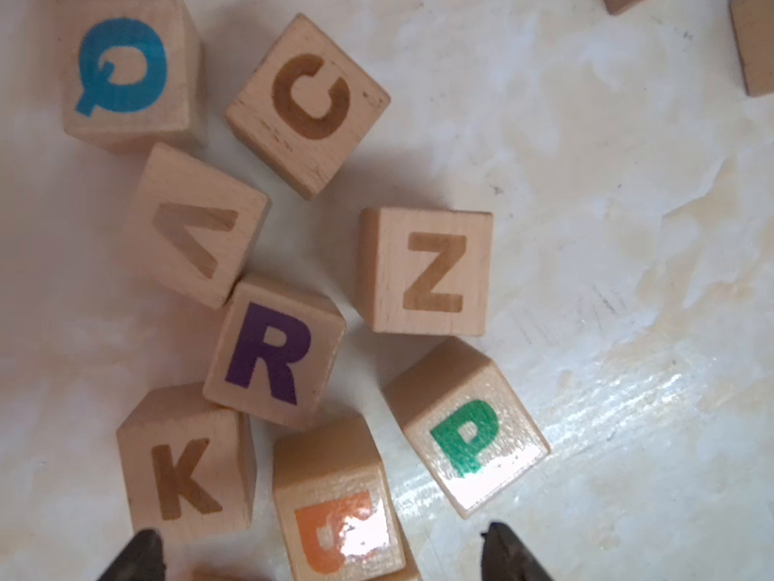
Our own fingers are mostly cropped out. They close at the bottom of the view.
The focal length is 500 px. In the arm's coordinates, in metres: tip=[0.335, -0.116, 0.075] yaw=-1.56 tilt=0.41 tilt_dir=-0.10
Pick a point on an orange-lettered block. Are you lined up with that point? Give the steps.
Orange-lettered block: at (341, 531)
Going straight down, the gripper lands at: (309, 465)
Gap right in the image ≈ 0.008 m
Gap up in the image ≈ -0.015 m
Image right, in the arm's axes = (cos(yaw), sin(yaw)) = (cos(-1.56), sin(-1.56)) = (0.011, -1.000)
Image up, in the arm's axes = (-sin(yaw), cos(yaw)) = (1.000, 0.011)
Move = gap right · image right + gap up · image up = 0.008 · (0.011, -1.000) + (-0.015) · (1.000, 0.011) = (-0.015, -0.008) m
Goal = tip + move = (0.335, -0.116) + (-0.015, -0.008) = (0.320, -0.124) m
Length of the move = √((-0.015)² + (-0.008)²) = 0.017 m
Lined up (within 0.02 m)? 0.017 < 0.02, so yes
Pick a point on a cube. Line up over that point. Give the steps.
Cube: at (465, 420)
Going straight down, the gripper lands at: (309, 465)
Gap right in the image ≈ 0.040 m
Gap up in the image ≈ 0.012 m
Image right, in the arm's axes = (cos(yaw), sin(yaw)) = (cos(-1.56), sin(-1.56)) = (0.011, -1.000)
Image up, in the arm's axes = (-sin(yaw), cos(yaw)) = (1.000, 0.011)
Move = gap right · image right + gap up · image up = 0.040 · (0.011, -1.000) + 0.012 · (1.000, 0.011) = (0.012, -0.040) m
Goal = tip + move = (0.335, -0.116) + (0.012, -0.040) = (0.347, -0.156) m
Length of the move = √(0.012² + (-0.040)²) = 0.042 m
Lined up already (within 0.02 m)? 0.042 ≥ 0.02, so no
